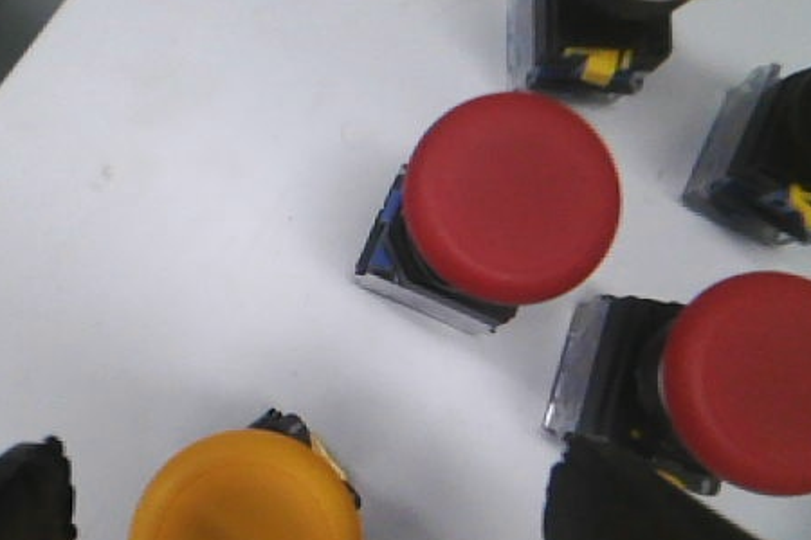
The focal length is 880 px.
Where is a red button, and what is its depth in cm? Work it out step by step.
Location: (774, 364)
Edges: (774, 272), (774, 494)
Apparent size = 494 − 272 = 222 px
Actual size ≈ 3.8 cm
Distance = focal length × actual size / apparent size = 880 × 3.8 / 222 = 15.1 cm
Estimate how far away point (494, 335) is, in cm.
22.5
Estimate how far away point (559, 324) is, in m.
0.226
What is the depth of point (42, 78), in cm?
22.7
